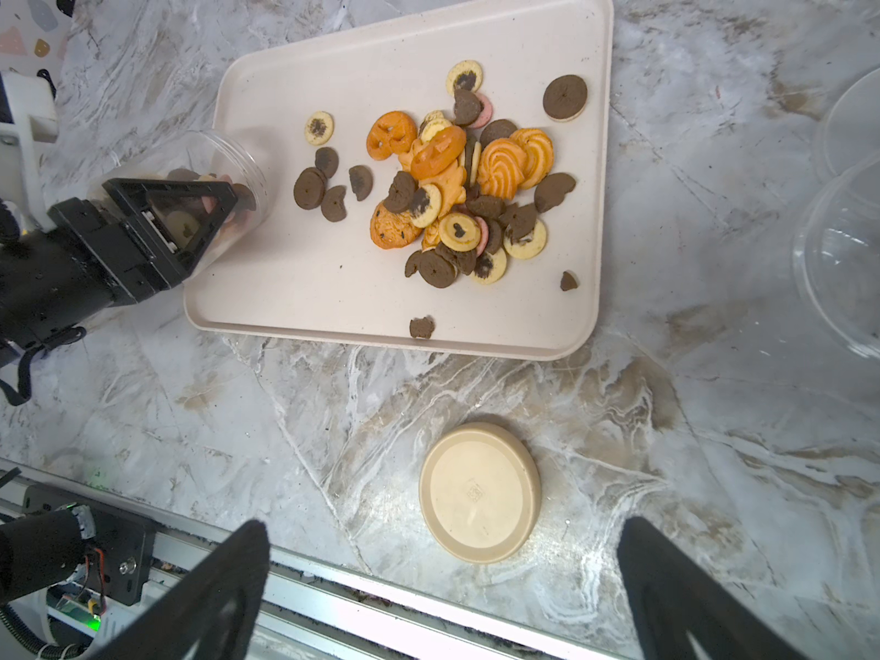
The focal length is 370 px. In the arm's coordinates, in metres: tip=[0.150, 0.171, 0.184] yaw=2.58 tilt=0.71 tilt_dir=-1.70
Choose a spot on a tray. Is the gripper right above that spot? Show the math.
Tray: at (383, 337)
Spot straight below the gripper: (533, 449)
Offset right in the picture ≈ -0.117 m
Offset up in the picture ≈ 0.077 m
Picture right, in the arm's axes = (cos(yaw), sin(yaw)) = (cos(2.58), sin(2.58)) = (-0.846, 0.533)
Picture up, in the arm's axes = (-sin(yaw), cos(yaw)) = (-0.533, -0.846)
Move = offset right × picture right + offset up × picture up = -0.117 × (-0.846, 0.533) + 0.077 × (-0.533, -0.846) = (0.058, -0.128) m
Target = tip + move = (0.150, 0.171) + (0.058, -0.128) = (0.208, 0.043) m
Distance to move = √(0.058² + (-0.128)²) = 0.141 m
Lined up (within 0.02 m)? 0.141 ≥ 0.02, so no
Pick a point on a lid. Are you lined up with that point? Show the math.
Lid: at (480, 492)
Spot straight below the gripper: (533, 449)
Offset right in the picture ≈ -0.033 m
Offset up in the picture ≈ -0.026 m
Picture right, in the arm's axes = (cos(yaw), sin(yaw)) = (cos(2.58), sin(2.58)) = (-0.846, 0.533)
Picture up, in the arm's axes = (-sin(yaw), cos(yaw)) = (-0.533, -0.846)
Move = offset right × picture right + offset up × picture up = -0.033 × (-0.846, 0.533) + (-0.026) × (-0.533, -0.846) = (0.042, 0.004) m
Target = tip + move = (0.150, 0.171) + (0.042, 0.004) = (0.192, 0.175) m
Distance to move = √(0.042² + 0.004²) = 0.042 m
Lined up (within 0.02 m)? 0.042 ≥ 0.02, so no
